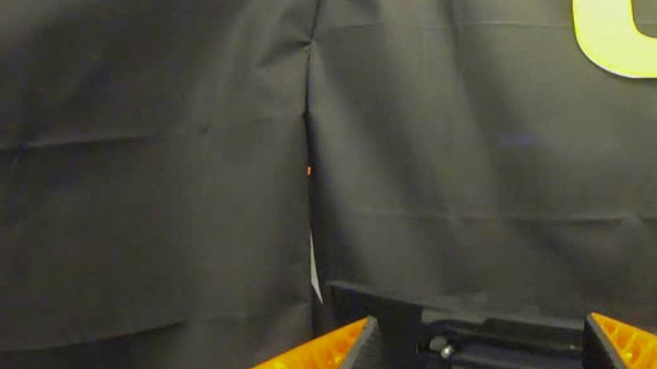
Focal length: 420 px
camera range to the surface at 265,137 ... 29.7 inches
direct distance the surface at 510,3–the surface at 307,83 ... 16.7 inches
nearer item, the surface at 307,83 vs the surface at 162,138 ... the surface at 162,138
line length the surface at 265,137 to the surface at 162,138 ... 7.5 inches
distance from camera to the surface at 201,231 ... 27.7 inches
the surface at 352,49 depth value ... 30.2 inches
the surface at 352,49 → the surface at 655,166 length ... 24.0 inches
